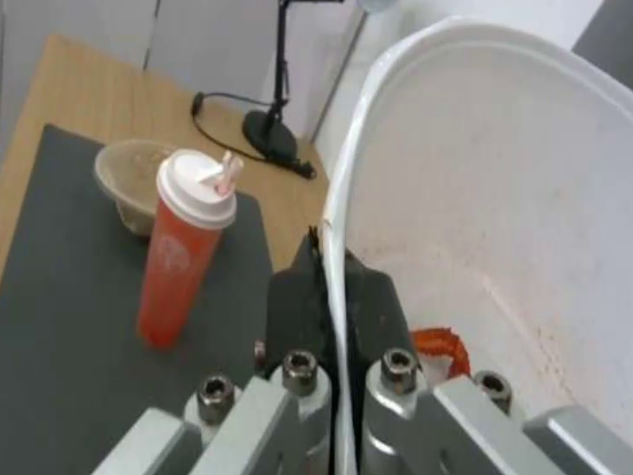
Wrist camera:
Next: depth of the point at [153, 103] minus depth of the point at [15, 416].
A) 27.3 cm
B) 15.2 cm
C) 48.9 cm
C) 48.9 cm
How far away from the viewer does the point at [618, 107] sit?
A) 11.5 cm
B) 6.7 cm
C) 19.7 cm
C) 19.7 cm
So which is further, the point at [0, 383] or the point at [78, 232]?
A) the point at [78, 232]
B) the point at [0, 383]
A) the point at [78, 232]
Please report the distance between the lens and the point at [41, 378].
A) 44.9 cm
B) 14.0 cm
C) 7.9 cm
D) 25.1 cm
A) 44.9 cm
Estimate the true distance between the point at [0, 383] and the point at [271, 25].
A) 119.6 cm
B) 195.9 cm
A) 119.6 cm
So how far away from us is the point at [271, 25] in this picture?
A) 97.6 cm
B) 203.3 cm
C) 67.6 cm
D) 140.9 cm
D) 140.9 cm
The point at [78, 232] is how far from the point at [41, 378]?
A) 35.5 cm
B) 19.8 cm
B) 19.8 cm
